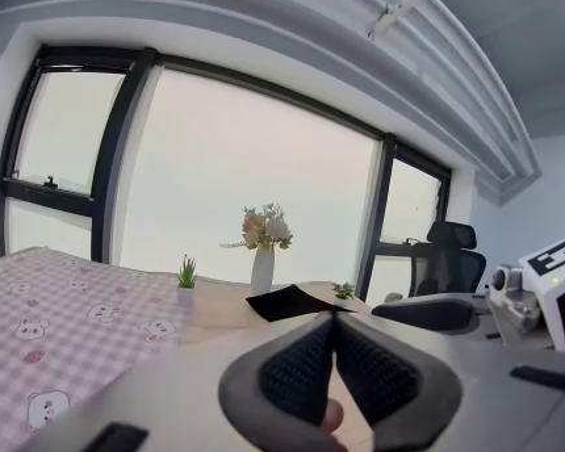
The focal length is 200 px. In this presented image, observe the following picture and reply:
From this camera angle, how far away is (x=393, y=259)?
149.5 cm

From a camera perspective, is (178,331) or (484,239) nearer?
(178,331)

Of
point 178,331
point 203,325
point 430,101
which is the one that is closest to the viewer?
point 178,331

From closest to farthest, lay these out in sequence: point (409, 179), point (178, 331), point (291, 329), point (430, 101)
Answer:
point (291, 329) < point (178, 331) < point (430, 101) < point (409, 179)

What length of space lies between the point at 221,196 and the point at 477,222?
92.25 inches

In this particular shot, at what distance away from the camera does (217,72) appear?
98.3 cm

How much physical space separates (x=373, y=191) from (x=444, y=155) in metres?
0.791

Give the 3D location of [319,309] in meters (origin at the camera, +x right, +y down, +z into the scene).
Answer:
(0.118, 0.286, 0.644)

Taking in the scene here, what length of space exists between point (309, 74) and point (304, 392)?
1.193 meters

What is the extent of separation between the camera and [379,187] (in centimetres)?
130.0

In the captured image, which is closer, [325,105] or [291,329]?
[291,329]

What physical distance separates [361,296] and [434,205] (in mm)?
1155

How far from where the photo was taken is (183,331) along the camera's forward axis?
1.495 feet

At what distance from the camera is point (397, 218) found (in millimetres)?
1446

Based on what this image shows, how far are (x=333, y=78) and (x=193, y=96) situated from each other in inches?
31.53

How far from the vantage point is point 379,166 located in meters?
1.312

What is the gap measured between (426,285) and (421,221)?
2.326ft

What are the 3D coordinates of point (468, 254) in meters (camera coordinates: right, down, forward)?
(1.231, 0.217, 0.962)

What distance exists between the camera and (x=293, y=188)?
4.088ft

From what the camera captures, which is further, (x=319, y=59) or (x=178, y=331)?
(x=319, y=59)

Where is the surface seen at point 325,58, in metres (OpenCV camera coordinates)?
(0.177, -0.882, 0.829)

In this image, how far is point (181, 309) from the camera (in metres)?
0.550

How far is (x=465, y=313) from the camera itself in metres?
0.115
